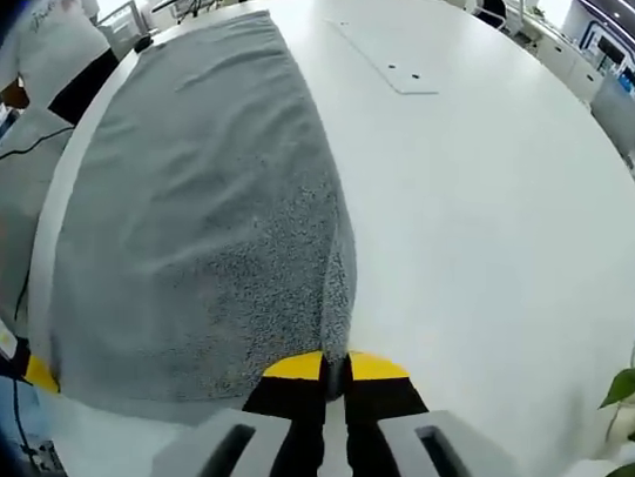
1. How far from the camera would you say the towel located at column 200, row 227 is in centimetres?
16.6 centimetres
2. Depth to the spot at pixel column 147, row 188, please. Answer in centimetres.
19.2 centimetres
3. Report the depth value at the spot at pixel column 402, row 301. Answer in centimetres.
14.3 centimetres
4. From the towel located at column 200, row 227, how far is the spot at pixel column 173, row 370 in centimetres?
10.2 centimetres
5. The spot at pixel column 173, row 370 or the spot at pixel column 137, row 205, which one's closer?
the spot at pixel column 173, row 370
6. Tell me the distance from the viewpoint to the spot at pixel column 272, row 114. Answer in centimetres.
21.5 centimetres
